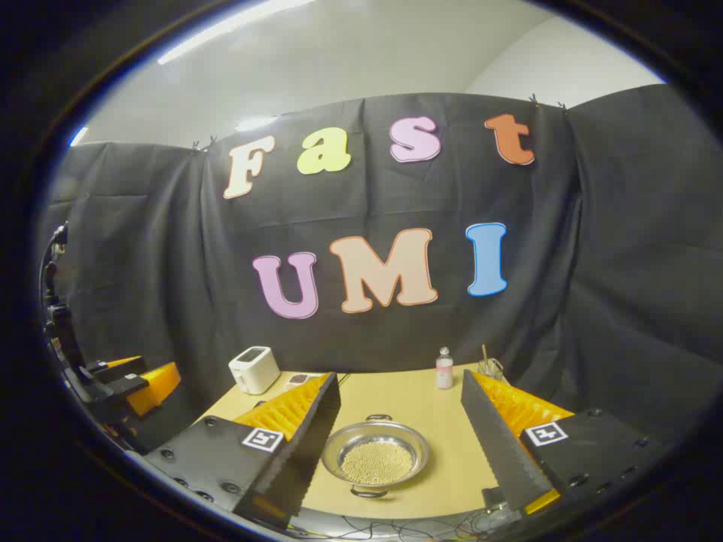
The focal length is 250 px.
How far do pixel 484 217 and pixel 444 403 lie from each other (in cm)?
75.1

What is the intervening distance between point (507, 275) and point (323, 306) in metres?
0.72

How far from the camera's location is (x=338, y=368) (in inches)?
38.56

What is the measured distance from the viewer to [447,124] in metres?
0.70

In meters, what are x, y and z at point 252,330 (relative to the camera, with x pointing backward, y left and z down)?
(-1.020, 0.517, 0.304)

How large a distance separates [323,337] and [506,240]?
83.6cm

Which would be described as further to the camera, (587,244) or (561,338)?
(561,338)

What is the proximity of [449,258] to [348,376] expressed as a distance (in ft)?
2.33

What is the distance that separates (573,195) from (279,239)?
3.881 feet

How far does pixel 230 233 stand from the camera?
958 millimetres

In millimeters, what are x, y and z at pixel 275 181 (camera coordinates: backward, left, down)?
(-878, 361, -410)

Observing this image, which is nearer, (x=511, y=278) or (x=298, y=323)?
(x=511, y=278)

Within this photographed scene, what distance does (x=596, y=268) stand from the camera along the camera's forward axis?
54.4cm

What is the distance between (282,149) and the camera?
85.0 centimetres

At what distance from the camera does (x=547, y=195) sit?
0.66 meters

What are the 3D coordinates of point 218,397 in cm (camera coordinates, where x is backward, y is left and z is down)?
(-92.9, 78.0, 72.3)

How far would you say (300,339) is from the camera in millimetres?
983

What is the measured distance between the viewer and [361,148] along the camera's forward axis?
31.16 inches

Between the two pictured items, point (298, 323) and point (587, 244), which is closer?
point (587, 244)

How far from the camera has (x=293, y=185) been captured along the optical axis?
2.844 ft

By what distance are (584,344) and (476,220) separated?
720 millimetres
